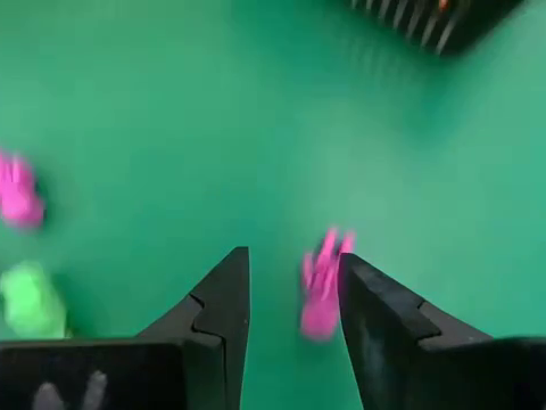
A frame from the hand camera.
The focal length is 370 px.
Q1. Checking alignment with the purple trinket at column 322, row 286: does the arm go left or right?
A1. right

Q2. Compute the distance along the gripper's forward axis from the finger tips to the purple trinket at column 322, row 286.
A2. 2.2 centimetres

